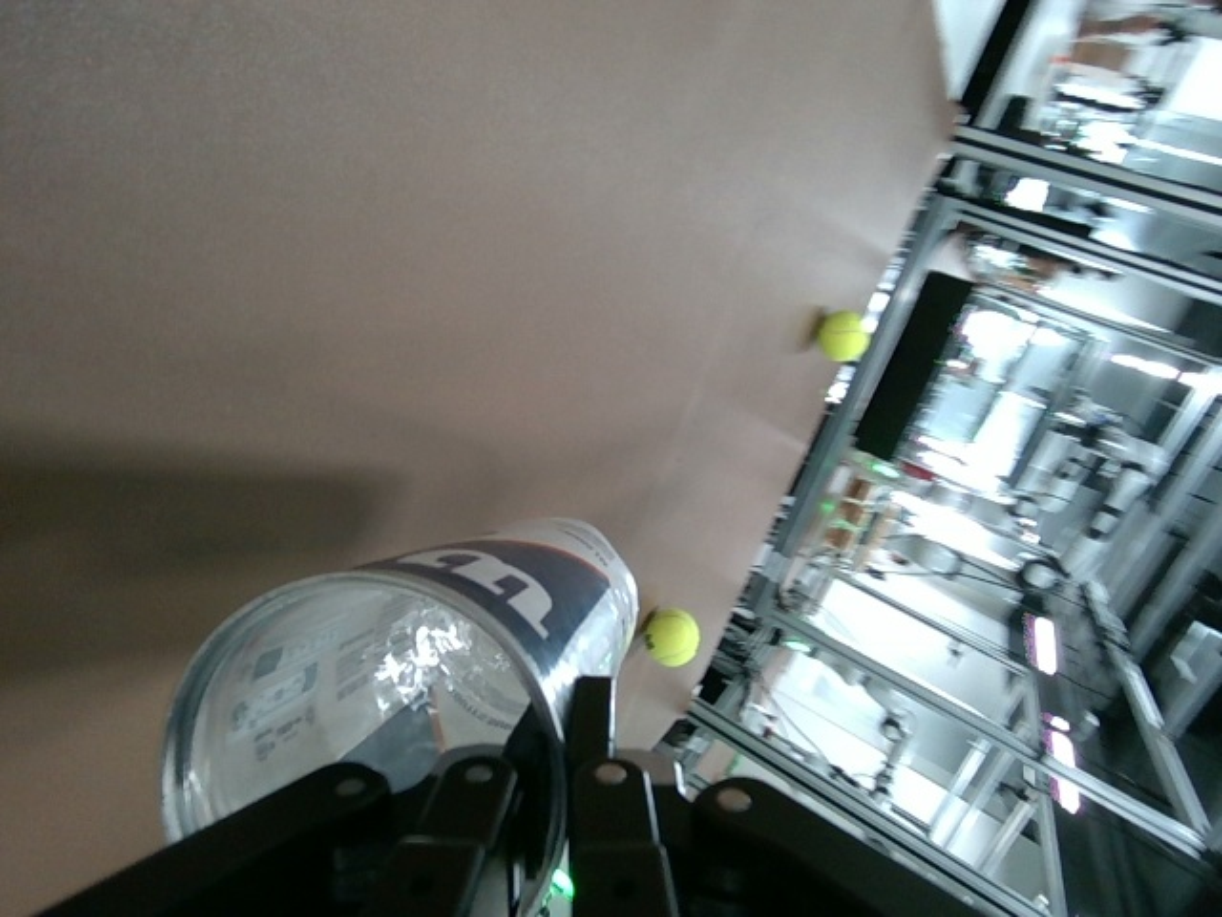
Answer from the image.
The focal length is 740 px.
What does the ball located at <673, 631> measure across? Answer in inches. Answer: 2.6
Camera-to-ball located at <673, 631> range? Answer in inches. Answer: 34.7
